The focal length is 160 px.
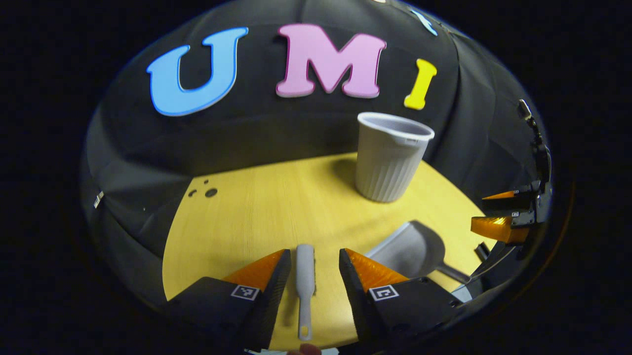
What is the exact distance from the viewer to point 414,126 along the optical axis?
14.36 inches

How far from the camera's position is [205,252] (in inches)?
10.93

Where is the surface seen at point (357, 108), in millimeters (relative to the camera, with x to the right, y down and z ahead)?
(136, -268, 448)

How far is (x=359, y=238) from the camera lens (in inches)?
13.61

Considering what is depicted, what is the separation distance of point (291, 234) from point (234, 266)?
166 millimetres

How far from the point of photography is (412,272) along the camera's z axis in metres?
0.240

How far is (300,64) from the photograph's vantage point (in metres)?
0.293

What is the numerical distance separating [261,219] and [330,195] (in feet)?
0.710

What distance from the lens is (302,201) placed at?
17.90 inches

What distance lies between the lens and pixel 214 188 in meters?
0.468

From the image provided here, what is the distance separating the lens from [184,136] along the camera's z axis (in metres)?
0.302

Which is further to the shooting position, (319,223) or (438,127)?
(438,127)

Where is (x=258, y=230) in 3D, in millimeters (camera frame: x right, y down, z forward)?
(-144, 142, 363)

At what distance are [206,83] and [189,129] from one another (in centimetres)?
14.6

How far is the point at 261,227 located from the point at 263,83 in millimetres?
419

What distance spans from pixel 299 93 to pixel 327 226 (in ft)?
1.316

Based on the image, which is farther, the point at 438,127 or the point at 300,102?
the point at 438,127

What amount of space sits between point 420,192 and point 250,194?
58.4 cm

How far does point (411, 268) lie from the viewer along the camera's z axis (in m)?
0.249

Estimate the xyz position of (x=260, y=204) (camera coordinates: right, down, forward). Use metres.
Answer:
(-0.160, 0.077, 0.438)

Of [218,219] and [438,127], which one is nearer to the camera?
[218,219]
